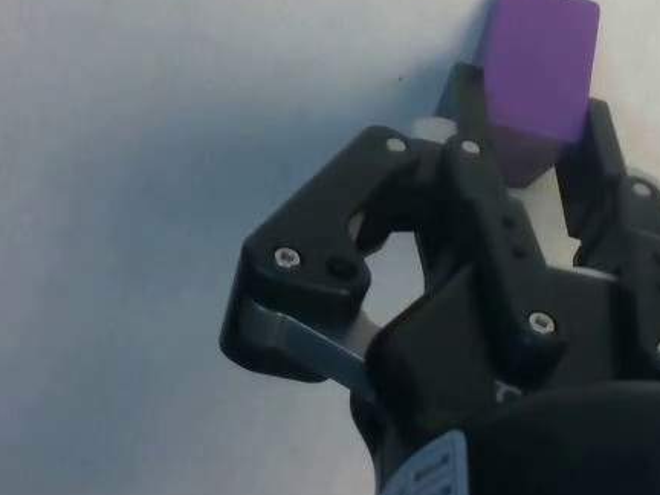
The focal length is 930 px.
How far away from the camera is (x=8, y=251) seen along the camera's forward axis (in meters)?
0.30

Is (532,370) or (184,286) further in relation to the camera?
(184,286)

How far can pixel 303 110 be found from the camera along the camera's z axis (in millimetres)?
274

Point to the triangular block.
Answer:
(540, 66)

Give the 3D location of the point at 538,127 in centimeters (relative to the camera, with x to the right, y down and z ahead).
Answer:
(5.4, -3.1, 23.7)

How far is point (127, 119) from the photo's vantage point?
0.913 ft

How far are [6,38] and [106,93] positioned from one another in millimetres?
29

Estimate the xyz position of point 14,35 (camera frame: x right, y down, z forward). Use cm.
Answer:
(-8.7, -5.9, 26.7)

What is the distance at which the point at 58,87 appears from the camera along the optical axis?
27.4 centimetres

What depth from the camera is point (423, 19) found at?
0.844ft

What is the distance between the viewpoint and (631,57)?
260 mm

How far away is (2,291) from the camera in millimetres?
312

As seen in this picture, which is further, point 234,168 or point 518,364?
point 234,168

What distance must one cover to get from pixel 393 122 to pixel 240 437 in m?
0.14

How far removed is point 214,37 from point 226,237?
0.07 m

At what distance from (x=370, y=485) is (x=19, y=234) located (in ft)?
0.51

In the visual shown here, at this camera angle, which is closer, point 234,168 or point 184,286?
point 234,168

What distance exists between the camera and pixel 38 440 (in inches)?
13.58
